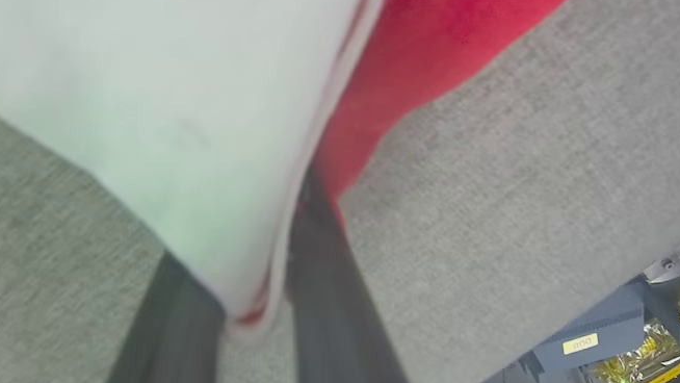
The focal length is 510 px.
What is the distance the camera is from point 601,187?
0.137 meters

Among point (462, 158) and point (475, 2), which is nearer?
point (475, 2)

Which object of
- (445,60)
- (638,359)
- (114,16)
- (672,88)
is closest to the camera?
(114,16)

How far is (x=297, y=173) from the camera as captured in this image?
0.094 m

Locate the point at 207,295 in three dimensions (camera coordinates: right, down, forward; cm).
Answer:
(-1.8, 1.4, 7.2)

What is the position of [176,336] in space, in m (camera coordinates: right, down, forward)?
(-0.020, 0.018, 0.065)

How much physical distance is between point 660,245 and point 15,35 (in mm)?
173

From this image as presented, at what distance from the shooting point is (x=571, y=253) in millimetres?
151

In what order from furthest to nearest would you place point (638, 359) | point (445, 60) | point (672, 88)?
point (638, 359) → point (672, 88) → point (445, 60)

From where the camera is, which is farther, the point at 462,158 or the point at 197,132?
the point at 462,158

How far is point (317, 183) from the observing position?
0.308 feet

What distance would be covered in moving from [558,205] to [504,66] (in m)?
0.047

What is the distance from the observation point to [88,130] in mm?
91

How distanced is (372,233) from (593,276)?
2.95 inches

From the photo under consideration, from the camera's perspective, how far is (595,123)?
0.122 meters

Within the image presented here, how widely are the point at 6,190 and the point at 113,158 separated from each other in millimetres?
24

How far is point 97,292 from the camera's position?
0.378 ft

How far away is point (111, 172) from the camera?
0.096 metres

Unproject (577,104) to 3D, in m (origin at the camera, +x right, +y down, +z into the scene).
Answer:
(0.053, -0.020, 0.117)

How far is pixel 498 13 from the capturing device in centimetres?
9.7

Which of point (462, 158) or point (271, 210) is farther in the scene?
point (462, 158)

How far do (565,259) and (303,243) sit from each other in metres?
0.100

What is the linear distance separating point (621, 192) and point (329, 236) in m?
0.096
